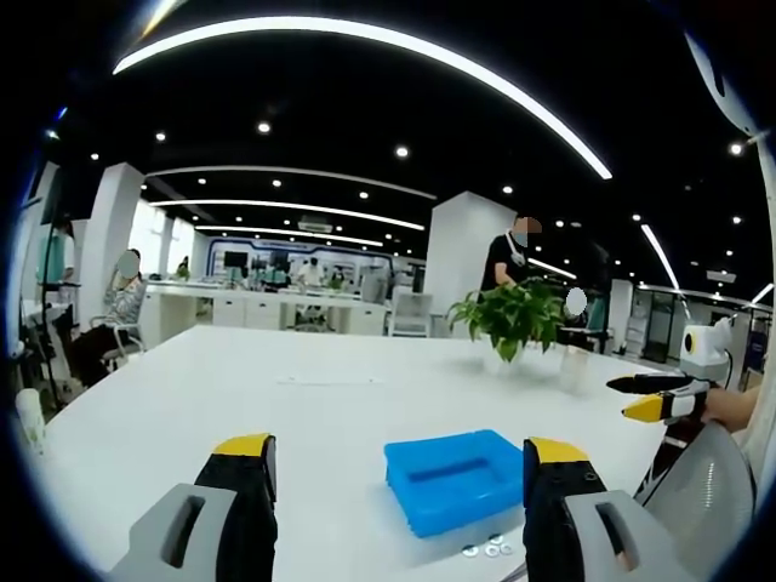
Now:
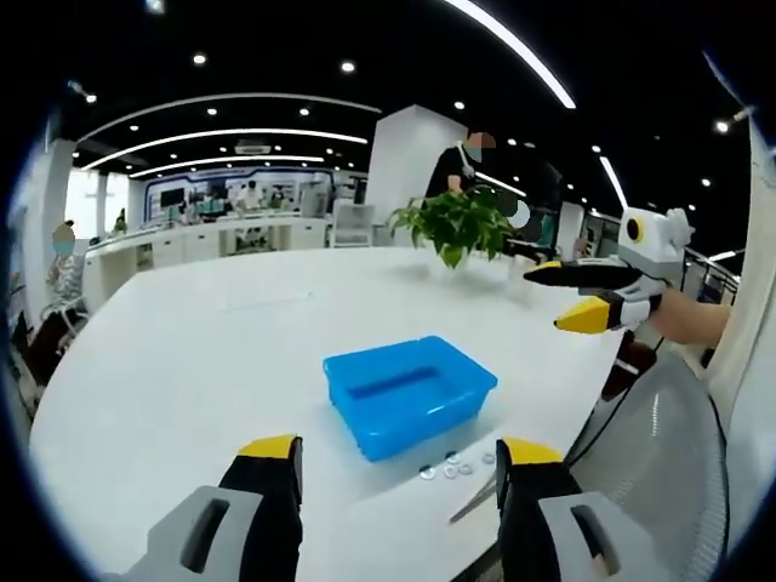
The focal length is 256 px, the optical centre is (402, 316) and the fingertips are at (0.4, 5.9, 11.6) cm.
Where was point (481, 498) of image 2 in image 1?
[518, 574]
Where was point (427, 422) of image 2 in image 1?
[474, 506]
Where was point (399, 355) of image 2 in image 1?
[455, 446]
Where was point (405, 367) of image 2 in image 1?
[460, 457]
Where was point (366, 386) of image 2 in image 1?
[423, 471]
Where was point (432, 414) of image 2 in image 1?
[480, 499]
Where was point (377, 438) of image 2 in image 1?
[427, 517]
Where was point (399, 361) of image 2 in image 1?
[454, 451]
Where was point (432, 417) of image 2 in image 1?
[479, 502]
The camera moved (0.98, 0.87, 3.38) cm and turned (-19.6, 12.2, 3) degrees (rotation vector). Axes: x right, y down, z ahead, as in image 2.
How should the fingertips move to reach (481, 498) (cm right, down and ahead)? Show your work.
Same point in image 1: (518, 574)
Lens distortion: too large to triangulate
Depth ≈ 18.4 cm
Right of the camera ≈ 7.3 cm
Down from the camera ≈ 16.7 cm
From the fingertips = (right, down, depth) − fingertips = (7.3, 16.7, 18.4) − (0.4, 5.9, 11.6) = (6.9, 10.8, 6.8) cm
Between the fingers? no
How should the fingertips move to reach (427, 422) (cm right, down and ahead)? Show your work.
Same point in image 1: (474, 506)
Lens distortion: too large to triangulate
Depth ≈ 22.7 cm
Right of the camera ≈ 2.4 cm
Down from the camera ≈ 10.0 cm
From the fingertips = (right, down, depth) − fingertips = (2.4, 10.0, 22.7) − (0.4, 5.9, 11.6) = (2.0, 4.1, 11.1) cm
Between the fingers? no
